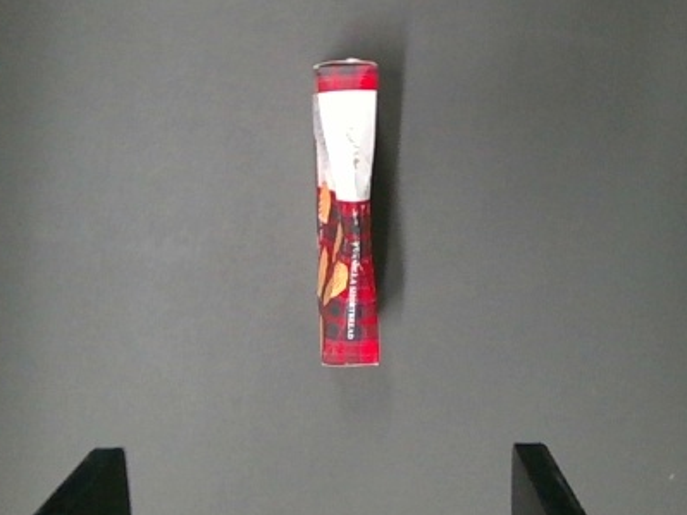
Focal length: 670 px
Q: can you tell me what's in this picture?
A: a narrow red plaid and white shortbread package lies on a plain grey surface, with two black gripper fingers poking in at the bottom.
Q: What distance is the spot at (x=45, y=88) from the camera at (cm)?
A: 53.2 cm
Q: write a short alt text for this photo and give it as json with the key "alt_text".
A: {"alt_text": "a slim red tartan and white shortbread package on a grey surface, seen from above with black gripper tips at the bottom edge"}
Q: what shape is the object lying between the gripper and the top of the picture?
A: it's long and narrow, roughly a thin rectangle.
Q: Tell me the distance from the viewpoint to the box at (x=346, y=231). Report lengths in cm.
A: 44.7 cm
